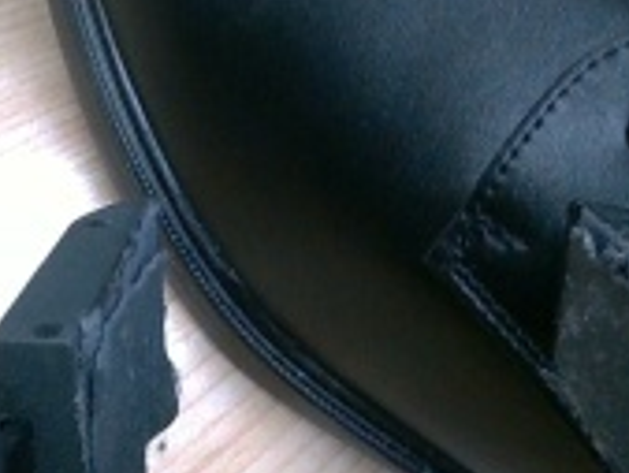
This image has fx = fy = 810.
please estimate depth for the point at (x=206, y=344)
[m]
0.164m.
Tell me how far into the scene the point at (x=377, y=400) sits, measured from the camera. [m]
0.149m.
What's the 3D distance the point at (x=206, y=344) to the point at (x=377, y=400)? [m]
0.038m.
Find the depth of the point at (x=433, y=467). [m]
0.150m.
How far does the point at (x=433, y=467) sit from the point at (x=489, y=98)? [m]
0.071m.
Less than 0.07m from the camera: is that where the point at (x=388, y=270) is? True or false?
False.
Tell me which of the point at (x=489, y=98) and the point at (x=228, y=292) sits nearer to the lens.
The point at (x=489, y=98).
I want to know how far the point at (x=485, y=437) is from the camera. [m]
0.124m.
